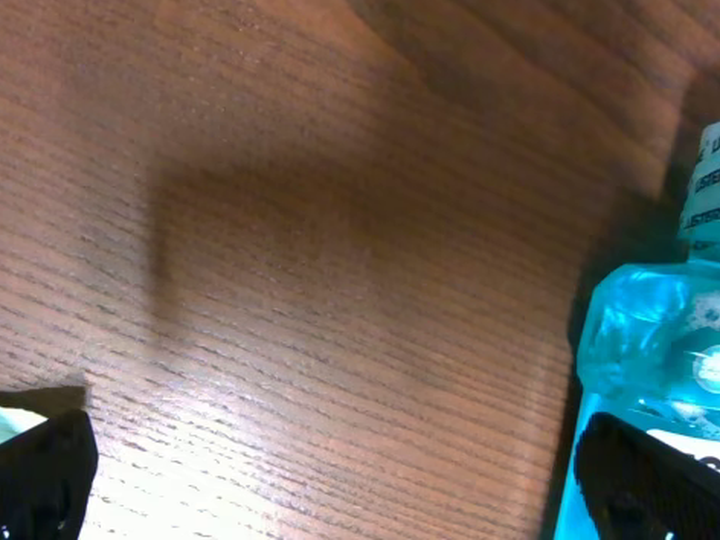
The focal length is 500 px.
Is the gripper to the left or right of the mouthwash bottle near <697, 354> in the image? left
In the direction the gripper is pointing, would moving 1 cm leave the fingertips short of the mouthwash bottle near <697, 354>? yes
